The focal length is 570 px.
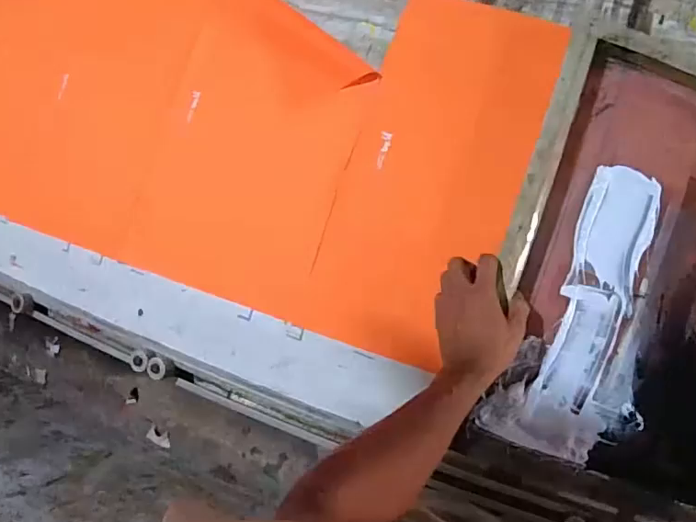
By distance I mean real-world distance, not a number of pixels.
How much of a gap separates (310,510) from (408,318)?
358 mm

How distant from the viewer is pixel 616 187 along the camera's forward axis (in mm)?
617

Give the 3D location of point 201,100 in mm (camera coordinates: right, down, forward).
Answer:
(-209, -230, 763)

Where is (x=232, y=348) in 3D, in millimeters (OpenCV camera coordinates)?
(-151, 110, 719)

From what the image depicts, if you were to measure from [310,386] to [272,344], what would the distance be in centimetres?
7.6

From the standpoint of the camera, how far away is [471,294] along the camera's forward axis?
1.954 feet

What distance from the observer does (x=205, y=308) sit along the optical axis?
0.741 metres

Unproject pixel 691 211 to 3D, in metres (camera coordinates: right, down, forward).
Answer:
(0.409, -0.074, 0.592)

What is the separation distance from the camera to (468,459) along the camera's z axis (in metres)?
0.629

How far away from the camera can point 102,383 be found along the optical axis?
1.568m

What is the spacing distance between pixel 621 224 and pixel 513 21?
30.0cm

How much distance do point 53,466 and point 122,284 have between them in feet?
2.293

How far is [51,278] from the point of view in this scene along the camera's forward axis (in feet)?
2.658

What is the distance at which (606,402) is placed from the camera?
607mm

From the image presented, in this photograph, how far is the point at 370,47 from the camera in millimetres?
716

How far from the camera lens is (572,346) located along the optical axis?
62.5 centimetres
